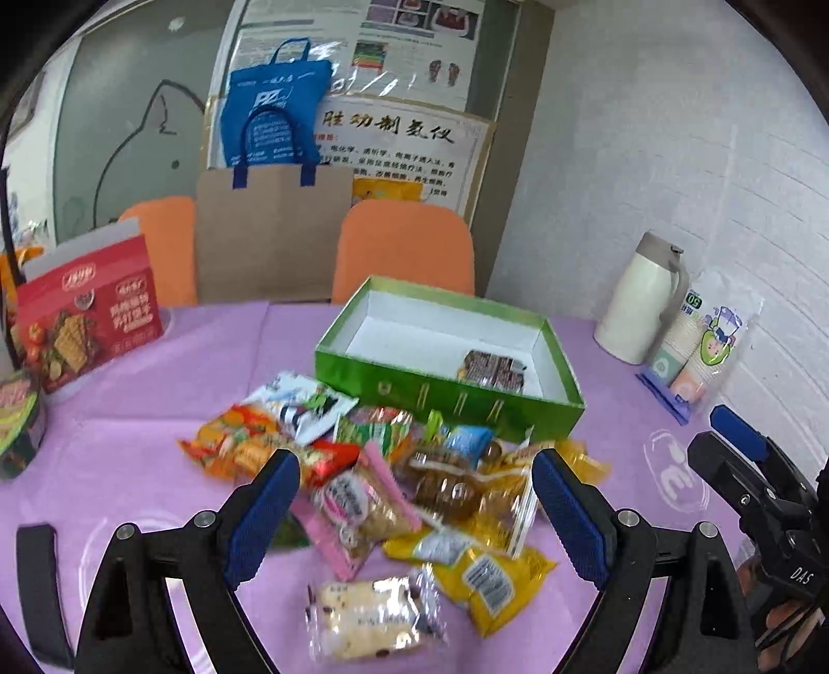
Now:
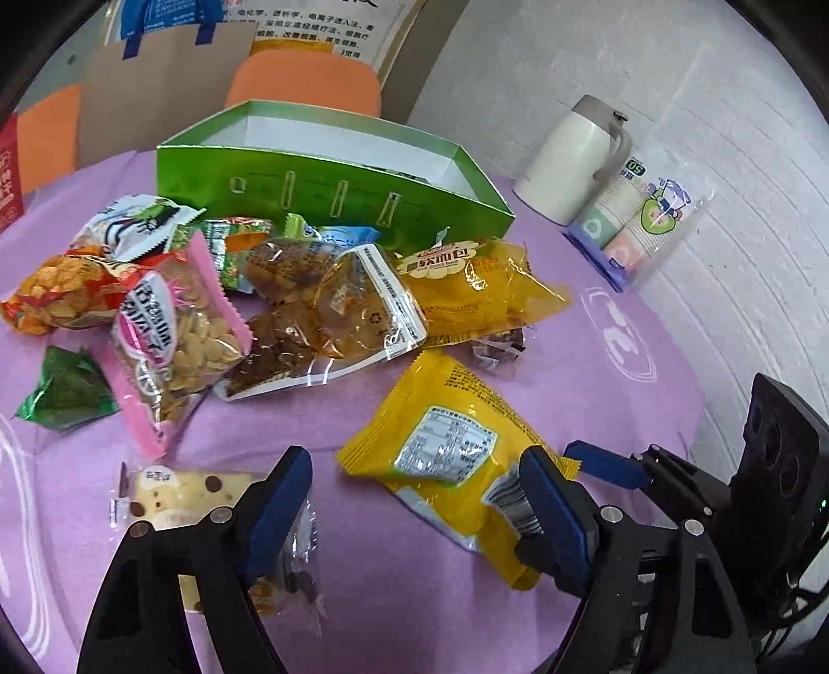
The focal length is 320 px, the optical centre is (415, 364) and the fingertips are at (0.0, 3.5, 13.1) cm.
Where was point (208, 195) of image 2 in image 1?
[357, 386]
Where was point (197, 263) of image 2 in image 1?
[377, 469]
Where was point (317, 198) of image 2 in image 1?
[443, 400]
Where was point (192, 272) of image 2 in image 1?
[374, 474]
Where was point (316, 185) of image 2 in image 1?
[443, 395]
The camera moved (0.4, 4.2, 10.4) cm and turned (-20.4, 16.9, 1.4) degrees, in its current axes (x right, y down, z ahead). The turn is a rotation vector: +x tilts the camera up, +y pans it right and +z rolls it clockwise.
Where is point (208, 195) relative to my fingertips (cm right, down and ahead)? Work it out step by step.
In image 1: (357, 386)
Lens distortion: too large to triangulate
Depth: about 16.8 cm
Right of the camera: about -14.8 cm
Down from the camera: about -12.0 cm
From the fingertips = (right, down, depth) - fingertips = (-14.8, -12.0, 16.8) - (0.0, 3.5, 13.1) = (-14.8, -15.5, 3.7) cm
Between the fingers? no
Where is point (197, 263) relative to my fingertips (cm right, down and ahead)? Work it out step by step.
In image 1: (377, 469)
Lens distortion: too large to triangulate
Depth: about 11.6 cm
Right of the camera: about -10.0 cm
Down from the camera: about -4.6 cm
From the fingertips = (right, down, depth) - fingertips = (-10.0, -4.6, 11.6) - (0.0, 3.5, 13.1) = (-10.0, -8.1, -1.5) cm
Between the fingers? no
